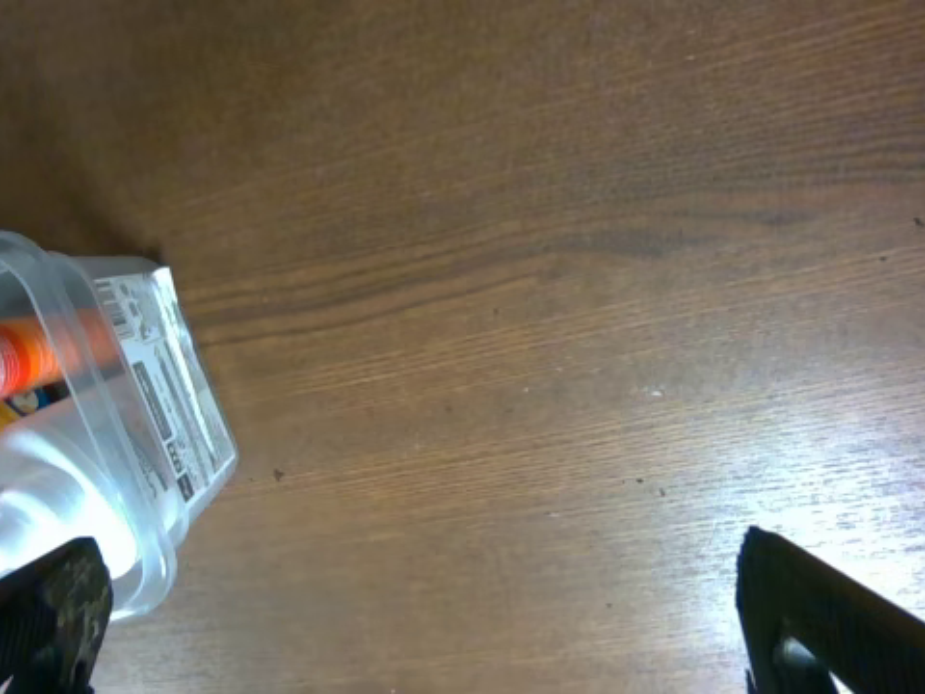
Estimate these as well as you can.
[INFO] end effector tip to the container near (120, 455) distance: 0.15 m.
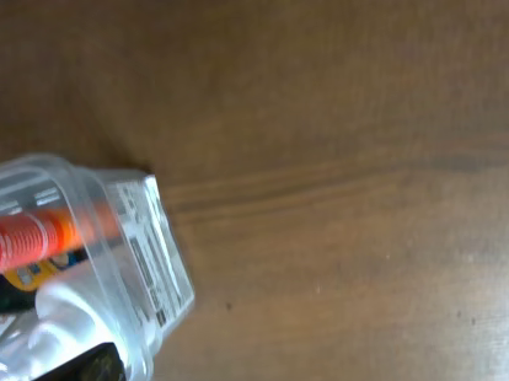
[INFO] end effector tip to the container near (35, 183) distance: 0.18 m.
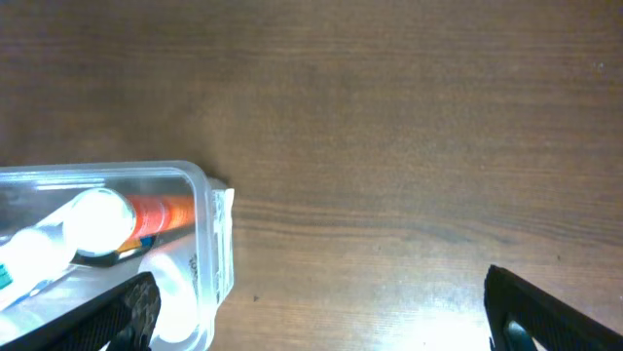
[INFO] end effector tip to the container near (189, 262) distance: 0.15 m.
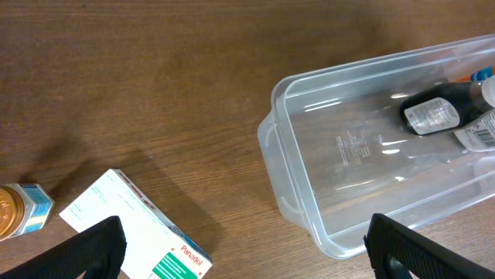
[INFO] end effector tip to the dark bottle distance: 0.27 m.
